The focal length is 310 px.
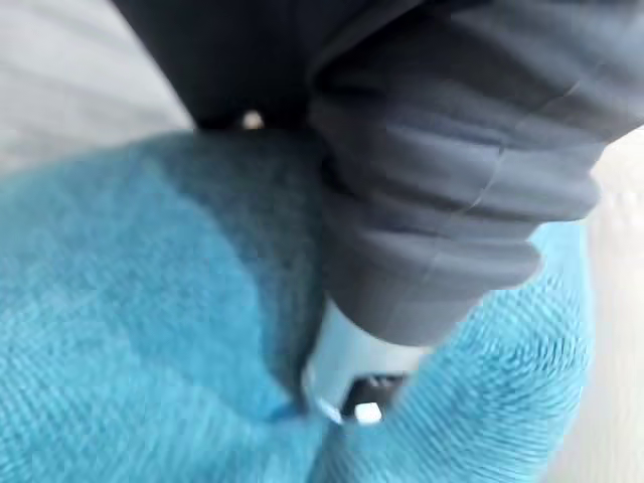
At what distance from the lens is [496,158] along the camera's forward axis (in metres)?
0.087

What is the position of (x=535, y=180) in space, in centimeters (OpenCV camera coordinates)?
(5.9, -2.3, 9.0)

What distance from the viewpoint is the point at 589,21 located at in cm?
7.1

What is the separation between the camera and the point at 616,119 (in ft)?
0.277

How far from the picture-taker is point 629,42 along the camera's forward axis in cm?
7.4

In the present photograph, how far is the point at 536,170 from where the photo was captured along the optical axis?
9.0cm

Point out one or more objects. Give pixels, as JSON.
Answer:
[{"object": "soft fabric", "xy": [120, 331]}]

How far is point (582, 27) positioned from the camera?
0.237 feet

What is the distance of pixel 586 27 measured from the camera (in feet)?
0.237

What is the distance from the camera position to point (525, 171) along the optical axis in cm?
8.9
